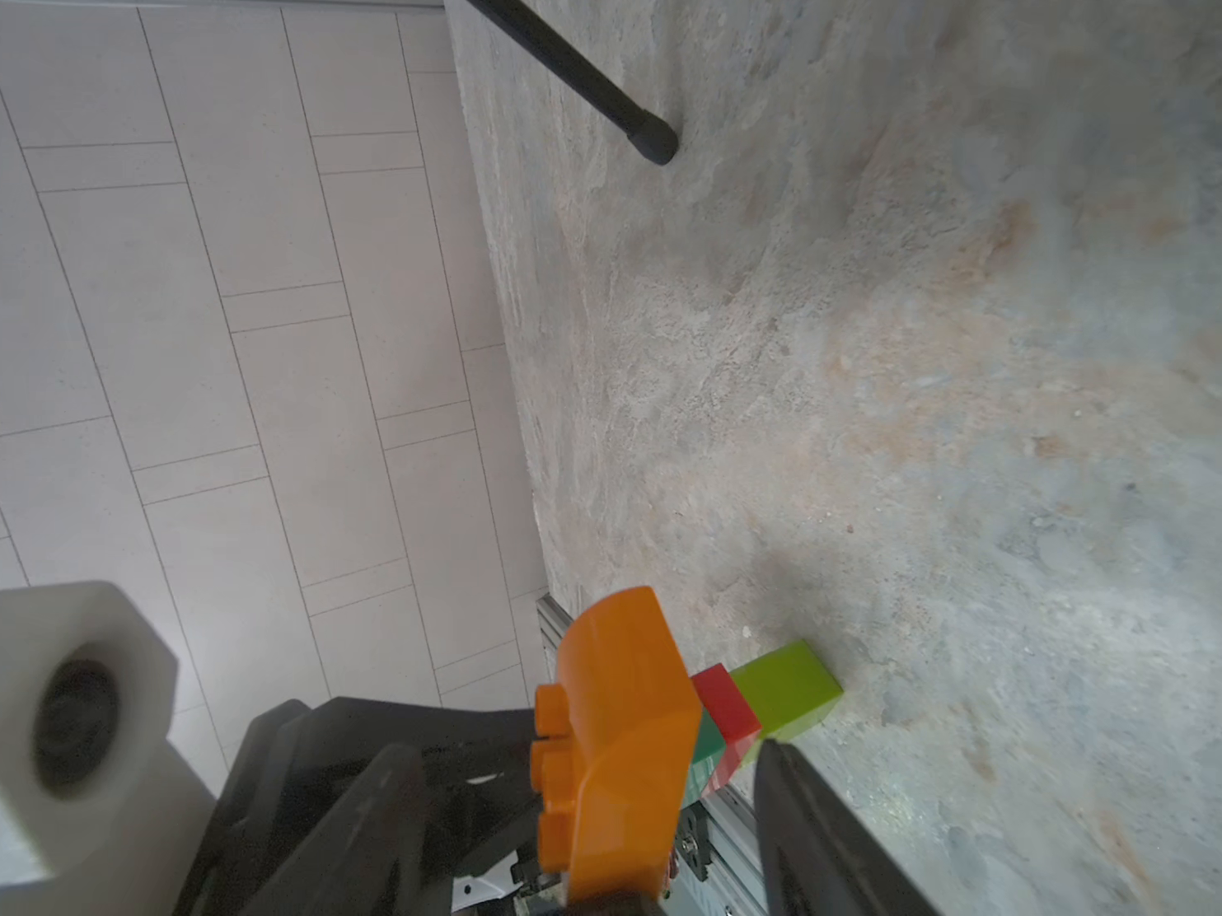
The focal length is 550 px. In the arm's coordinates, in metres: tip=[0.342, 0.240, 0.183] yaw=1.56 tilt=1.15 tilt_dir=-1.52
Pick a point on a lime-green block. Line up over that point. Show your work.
Lime-green block: at (787, 684)
Spot straight below the gripper: (1139, 516)
Error right in the image ≈ -0.080 m
Error up in the image ≈ -0.146 m
Image right, in the arm's axes = (cos(yaw), sin(yaw)) = (cos(1.56), sin(1.56)) = (0.011, 1.000)
Image up, in the arm's axes = (-sin(yaw), cos(yaw)) = (-1.000, 0.011)
Move = error right × image right + error up × image up = -0.080 × (0.011, 1.000) + (-0.146) × (-1.000, 0.011) = (0.145, -0.082) m
Goal = tip + move = (0.342, 0.240) + (0.145, -0.082) = (0.487, 0.158) m
Distance to move = √(0.145² + (-0.082)²) = 0.167 m
Already lined up (within 0.02 m)? 0.167 ≥ 0.02, so no
